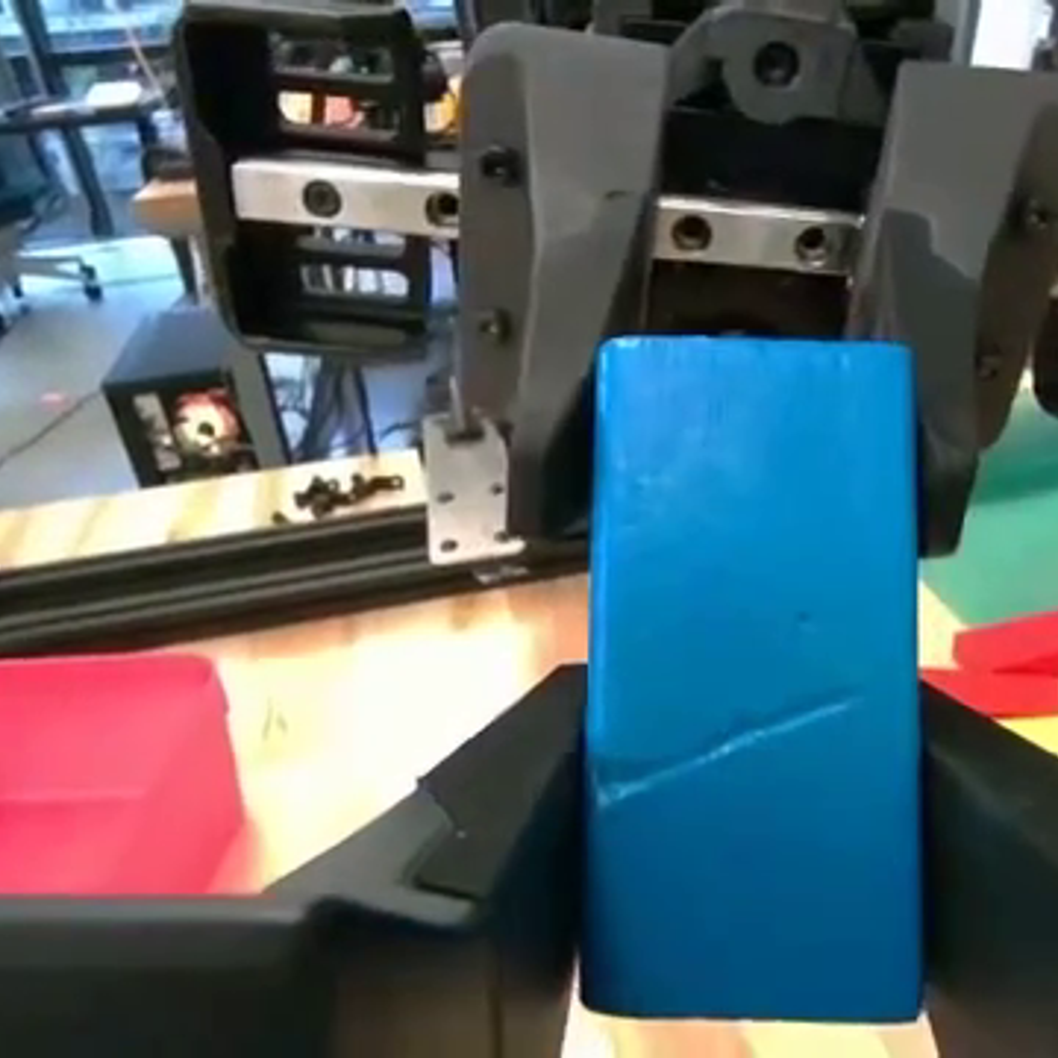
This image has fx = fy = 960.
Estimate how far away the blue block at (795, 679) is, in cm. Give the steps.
Actual span ≈ 2.8 cm
Edges: (592, 677), (916, 681)
Span in the image = sqrt((916 - 592)^2 + (681 - 677)^2) = 324 px
Depth = focal length * actual span / span in the image = 960 * 2.8 / 324 = 8.3 cm
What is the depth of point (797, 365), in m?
0.09
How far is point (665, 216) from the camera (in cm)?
15.3
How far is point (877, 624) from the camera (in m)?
0.08
